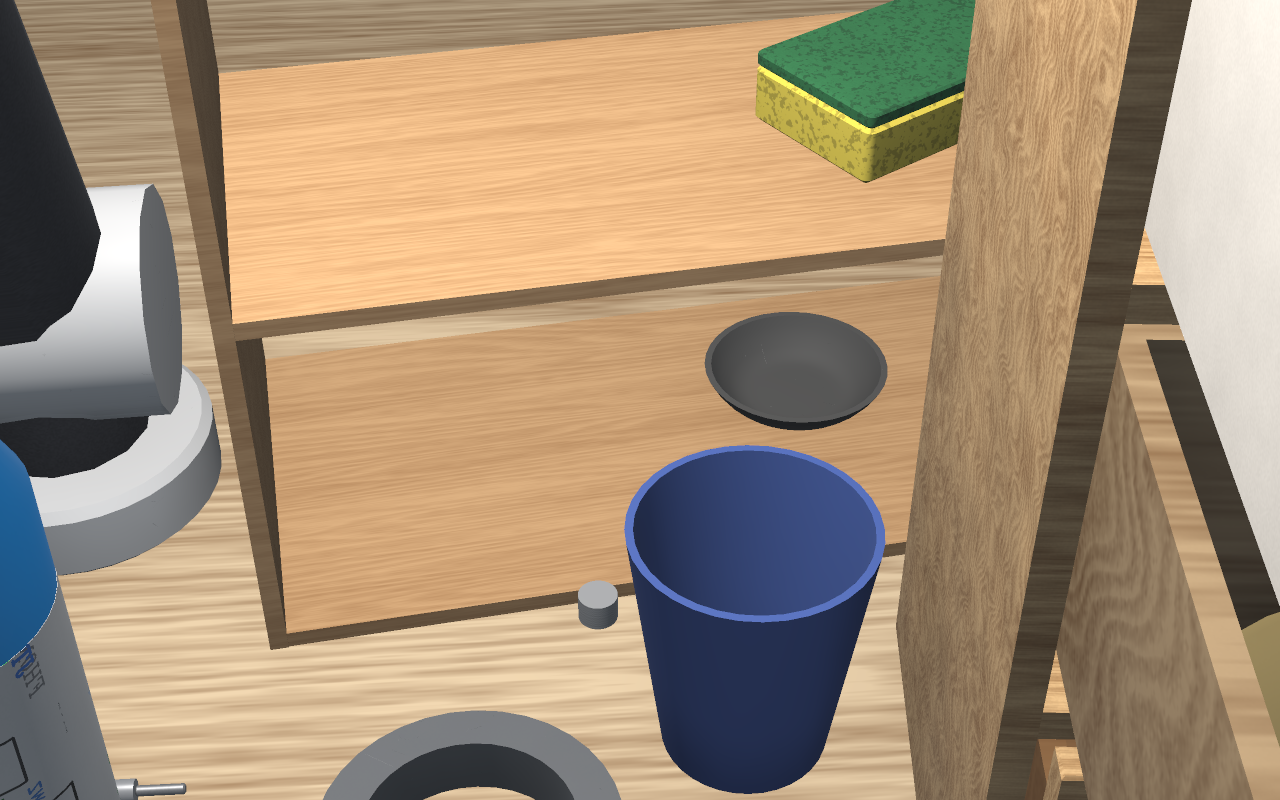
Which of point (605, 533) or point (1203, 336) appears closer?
point (1203, 336)

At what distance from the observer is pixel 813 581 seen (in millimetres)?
662

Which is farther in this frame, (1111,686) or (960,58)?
(960,58)

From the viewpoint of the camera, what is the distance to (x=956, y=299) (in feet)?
1.890

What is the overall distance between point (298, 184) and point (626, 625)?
218 mm

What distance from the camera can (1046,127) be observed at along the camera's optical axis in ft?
1.438

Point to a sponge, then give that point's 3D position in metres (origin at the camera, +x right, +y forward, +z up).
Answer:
[872, 85], at (0.089, 0.681, 0.121)

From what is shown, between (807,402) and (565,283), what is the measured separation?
21.5 centimetres

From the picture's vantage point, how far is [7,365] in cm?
68.7

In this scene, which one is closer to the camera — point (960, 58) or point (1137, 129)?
point (1137, 129)

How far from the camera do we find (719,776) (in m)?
0.646

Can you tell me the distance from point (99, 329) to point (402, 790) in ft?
0.700

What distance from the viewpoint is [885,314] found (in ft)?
2.872

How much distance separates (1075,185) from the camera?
405 millimetres

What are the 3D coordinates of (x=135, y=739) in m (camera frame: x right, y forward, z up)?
(-0.191, 0.672, -0.128)

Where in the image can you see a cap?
(598, 604)

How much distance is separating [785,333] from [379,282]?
0.872 feet

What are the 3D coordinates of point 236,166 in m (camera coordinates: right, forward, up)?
(-0.157, 0.693, 0.091)

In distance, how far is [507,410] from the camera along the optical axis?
81.6 centimetres
